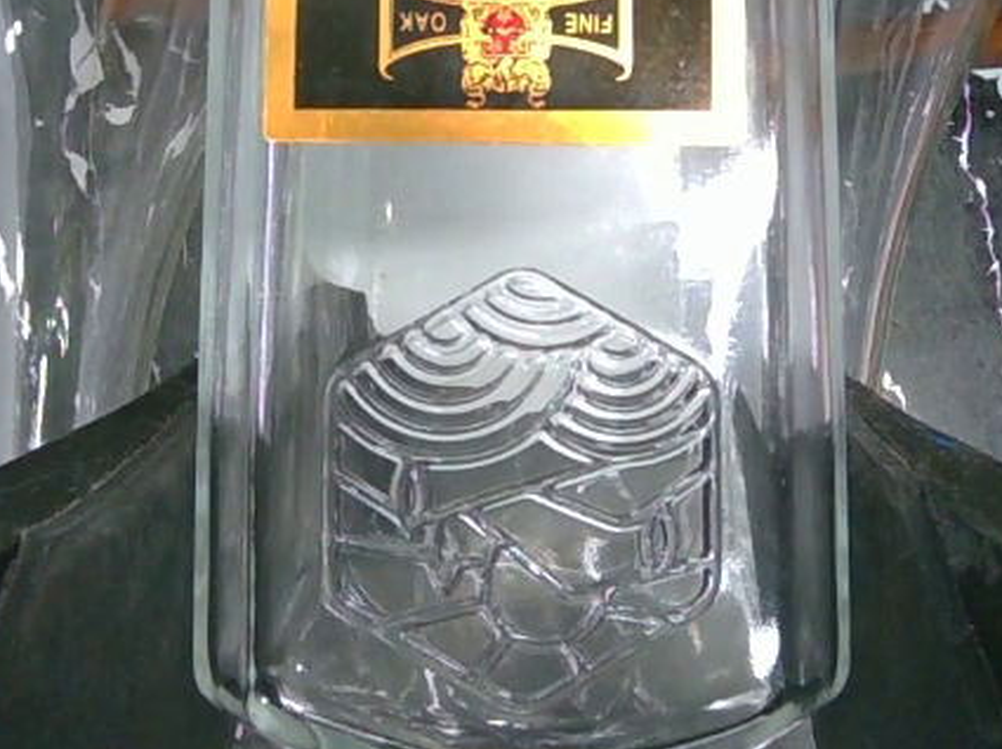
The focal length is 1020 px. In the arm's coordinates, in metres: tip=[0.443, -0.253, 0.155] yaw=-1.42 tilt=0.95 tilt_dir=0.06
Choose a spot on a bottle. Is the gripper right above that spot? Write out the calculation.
Bottle: pixel (519, 439)
Where the gripper would land: (524, 356)
Gap right in the image ≈ -0.006 m
Gap up in the image ≈ -0.005 m
Image right, in the arm's axes = (cos(yaw), sin(yaw)) = (cos(-1.42), sin(-1.42)) = (0.150, -0.989)
Image up, in the arm's axes = (-sin(yaw), cos(yaw)) = (0.989, 0.150)
Move = gap right × image right + gap up × image up = -0.006 × (0.150, -0.989) + (-0.005) × (0.989, 0.150) = (-0.006, 0.005) m
Goal = tip + move = (0.443, -0.253) + (-0.006, 0.005) = (0.437, -0.248) m
Length of the move = √((-0.006)² + 0.005²) = 0.008 m
Lined up (within 0.02 m)? 0.008 < 0.02, so yes
